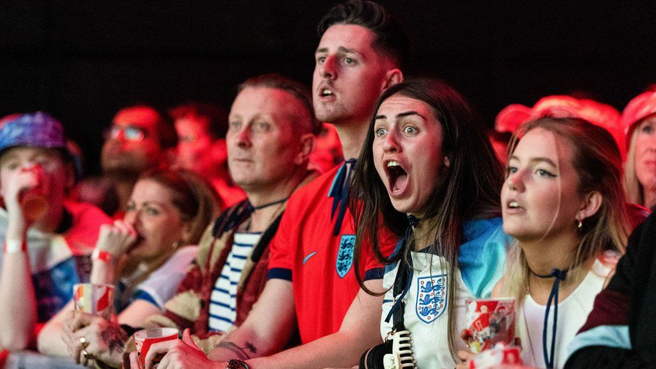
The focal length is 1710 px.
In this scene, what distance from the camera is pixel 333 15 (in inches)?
261

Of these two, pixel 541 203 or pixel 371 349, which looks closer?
pixel 541 203

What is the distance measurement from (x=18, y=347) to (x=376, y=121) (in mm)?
3440

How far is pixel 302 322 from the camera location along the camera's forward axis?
6055 mm

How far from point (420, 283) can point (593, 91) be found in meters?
5.39

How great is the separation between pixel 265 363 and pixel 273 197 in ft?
6.37

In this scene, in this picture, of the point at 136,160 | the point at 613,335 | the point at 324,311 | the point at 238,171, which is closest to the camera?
the point at 613,335

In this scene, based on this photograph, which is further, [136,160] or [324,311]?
[136,160]

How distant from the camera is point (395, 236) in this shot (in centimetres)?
532

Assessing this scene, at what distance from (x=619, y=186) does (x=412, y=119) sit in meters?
1.05

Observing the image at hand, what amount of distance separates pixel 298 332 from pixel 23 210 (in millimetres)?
2423

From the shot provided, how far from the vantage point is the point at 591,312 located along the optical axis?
3.72 meters

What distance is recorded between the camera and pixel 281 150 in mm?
7152

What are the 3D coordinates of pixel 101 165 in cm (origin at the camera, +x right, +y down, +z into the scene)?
(-157, -14, 1189)

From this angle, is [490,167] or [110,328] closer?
[490,167]

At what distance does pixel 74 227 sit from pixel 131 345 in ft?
8.99

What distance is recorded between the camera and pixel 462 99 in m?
5.04

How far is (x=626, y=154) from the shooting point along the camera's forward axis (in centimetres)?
693

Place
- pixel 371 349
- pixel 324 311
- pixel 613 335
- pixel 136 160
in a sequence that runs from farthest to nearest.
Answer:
pixel 136 160 → pixel 324 311 → pixel 371 349 → pixel 613 335

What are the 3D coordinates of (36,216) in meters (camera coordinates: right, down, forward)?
(-1.44, 0.16, 8.48)

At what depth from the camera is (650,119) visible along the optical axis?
6734mm

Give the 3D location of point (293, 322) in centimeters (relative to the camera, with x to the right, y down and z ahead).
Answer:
(-13, 51, 625)

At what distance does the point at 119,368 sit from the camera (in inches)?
263
